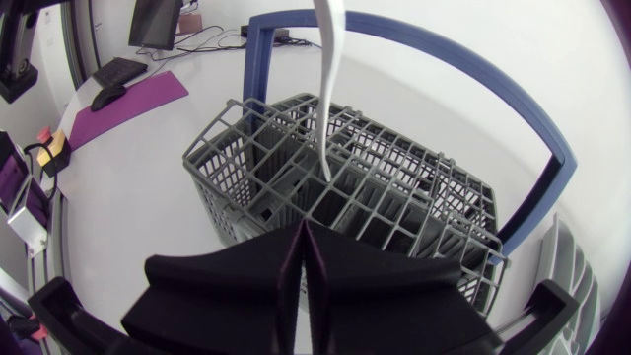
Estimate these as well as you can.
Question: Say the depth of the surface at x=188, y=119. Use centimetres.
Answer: Estimated at 38.4 centimeters.

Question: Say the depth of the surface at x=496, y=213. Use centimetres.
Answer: Estimated at 12.9 centimeters.

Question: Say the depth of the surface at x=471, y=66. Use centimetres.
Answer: Estimated at 6.8 centimeters.

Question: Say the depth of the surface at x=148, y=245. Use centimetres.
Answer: Estimated at 20.3 centimeters.

